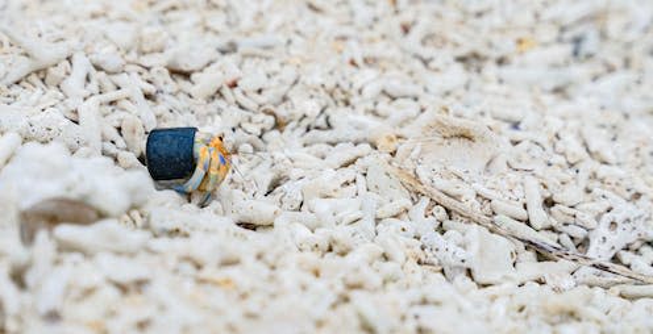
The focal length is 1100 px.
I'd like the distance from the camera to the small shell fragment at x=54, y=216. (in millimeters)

About 490 millimetres.

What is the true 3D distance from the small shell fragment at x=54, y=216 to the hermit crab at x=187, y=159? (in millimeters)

About 98 millimetres.

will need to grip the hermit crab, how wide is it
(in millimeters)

About 33 millimetres.

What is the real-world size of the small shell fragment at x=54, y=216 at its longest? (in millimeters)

About 34 millimetres.

